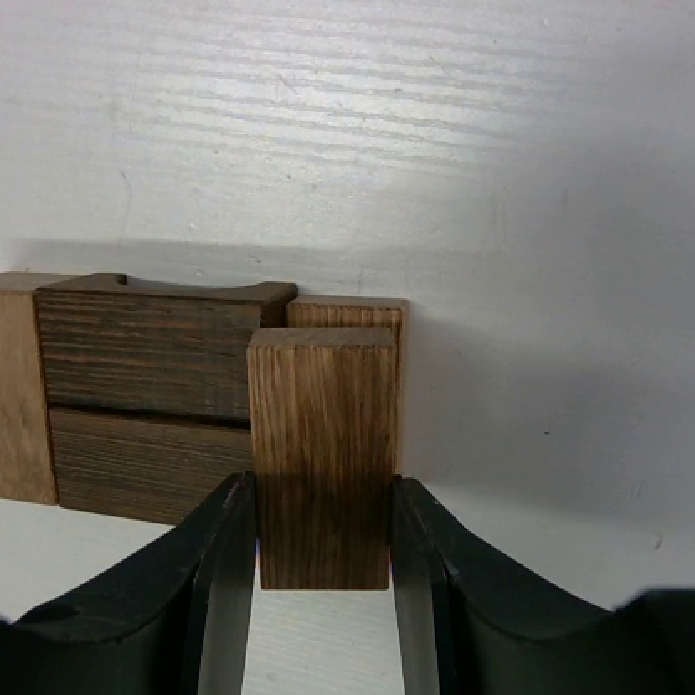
Question: If the wood block tower slid sideways at a constant speed, which way, left or right, would get it out of the photo sooner?
Answer: left

Question: If the camera image is displayed rotated a half-turn, which side, right or left, would the upright brown block @ (325, 437) be on relative to the wood block tower?
Answer: left

